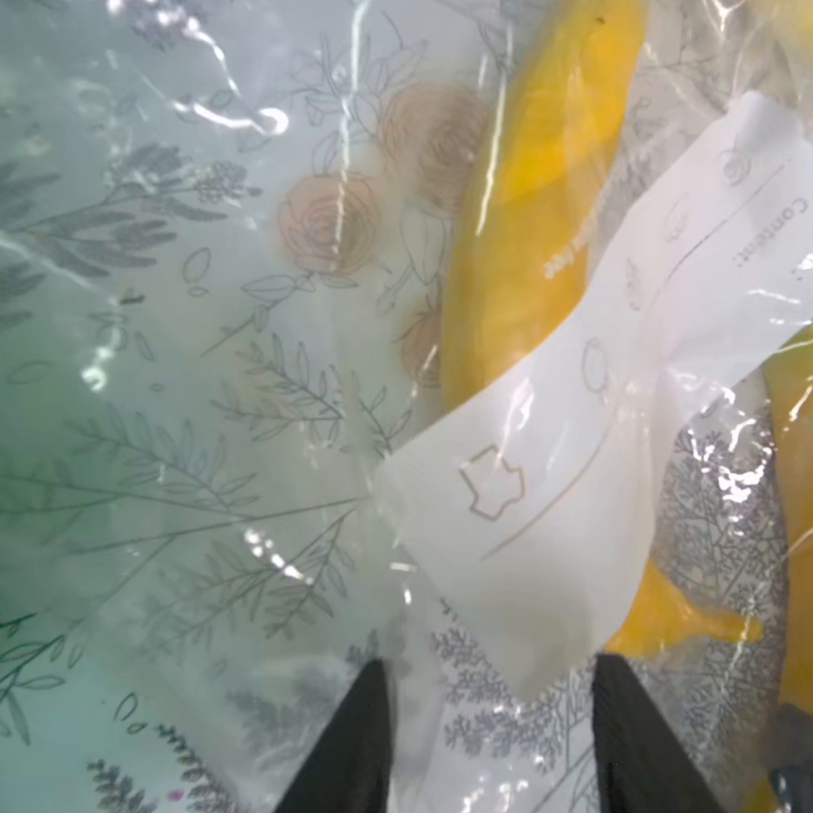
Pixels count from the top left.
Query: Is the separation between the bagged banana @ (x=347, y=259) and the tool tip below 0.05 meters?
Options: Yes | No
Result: No
